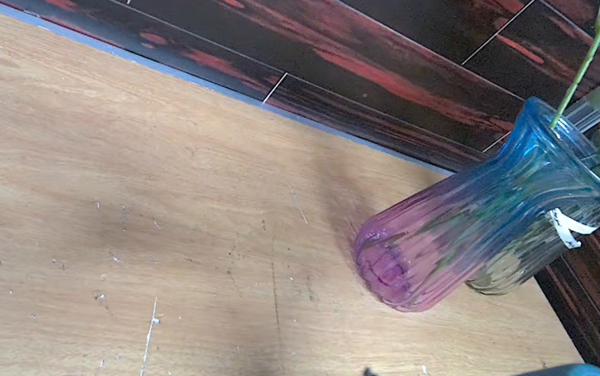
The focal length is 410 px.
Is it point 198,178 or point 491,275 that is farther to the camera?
point 491,275

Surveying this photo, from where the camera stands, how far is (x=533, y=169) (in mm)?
381

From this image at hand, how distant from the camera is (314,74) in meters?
0.556

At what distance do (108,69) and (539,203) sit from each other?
0.412 meters

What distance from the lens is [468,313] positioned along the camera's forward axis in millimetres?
569

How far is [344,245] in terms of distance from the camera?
0.485m

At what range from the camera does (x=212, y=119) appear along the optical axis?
458 millimetres

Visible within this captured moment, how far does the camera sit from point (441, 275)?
441 millimetres

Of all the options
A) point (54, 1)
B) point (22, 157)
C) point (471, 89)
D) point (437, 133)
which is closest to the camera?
point (22, 157)

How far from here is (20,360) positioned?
22.2 centimetres

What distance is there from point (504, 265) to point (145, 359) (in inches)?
18.13

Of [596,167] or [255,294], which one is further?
[596,167]

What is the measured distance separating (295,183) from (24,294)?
314 mm

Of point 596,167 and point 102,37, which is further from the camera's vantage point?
point 102,37

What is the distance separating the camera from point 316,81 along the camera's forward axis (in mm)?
566

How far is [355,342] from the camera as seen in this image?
0.416m

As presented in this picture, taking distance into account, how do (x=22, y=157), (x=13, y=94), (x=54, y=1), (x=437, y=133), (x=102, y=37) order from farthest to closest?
1. (x=437, y=133)
2. (x=102, y=37)
3. (x=54, y=1)
4. (x=13, y=94)
5. (x=22, y=157)

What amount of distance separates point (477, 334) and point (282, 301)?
0.944ft

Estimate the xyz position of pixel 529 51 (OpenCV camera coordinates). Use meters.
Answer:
(0.302, -0.178, 0.633)

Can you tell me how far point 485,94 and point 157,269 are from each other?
0.564 m

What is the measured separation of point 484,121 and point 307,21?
14.81 inches

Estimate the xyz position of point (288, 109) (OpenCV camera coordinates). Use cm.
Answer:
(-2.0, -10.6, 59.7)

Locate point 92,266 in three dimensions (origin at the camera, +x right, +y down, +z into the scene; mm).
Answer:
(-153, 55, 281)
